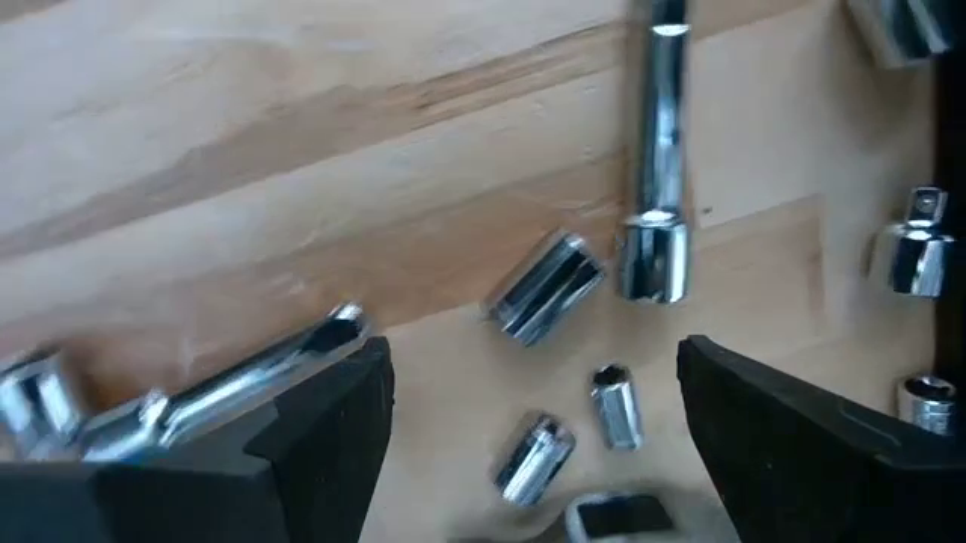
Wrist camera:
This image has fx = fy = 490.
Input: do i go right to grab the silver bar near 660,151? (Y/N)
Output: Y
